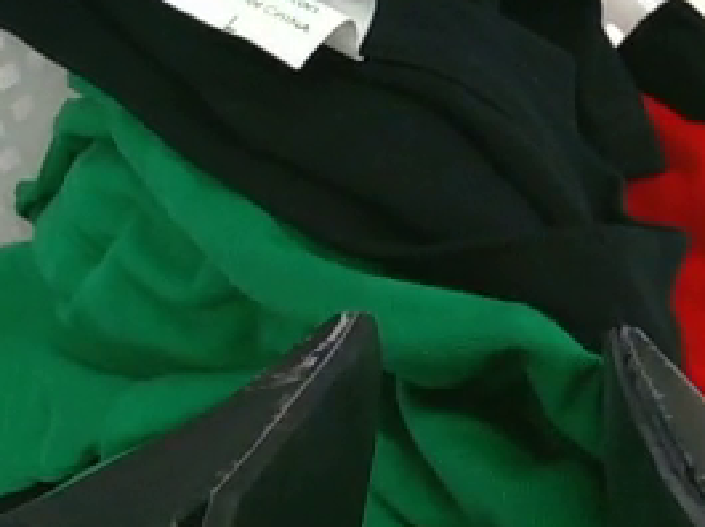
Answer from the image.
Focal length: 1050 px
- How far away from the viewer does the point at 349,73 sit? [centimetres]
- It's 19.5 centimetres away.
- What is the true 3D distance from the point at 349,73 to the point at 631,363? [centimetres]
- I get 9.3 centimetres.
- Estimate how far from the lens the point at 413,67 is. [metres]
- Approximately 0.194 metres.
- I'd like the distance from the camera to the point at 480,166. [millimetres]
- It's 189 millimetres away.
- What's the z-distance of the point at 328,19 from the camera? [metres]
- Approximately 0.194 metres.
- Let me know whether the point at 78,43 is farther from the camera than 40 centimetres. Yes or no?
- No.
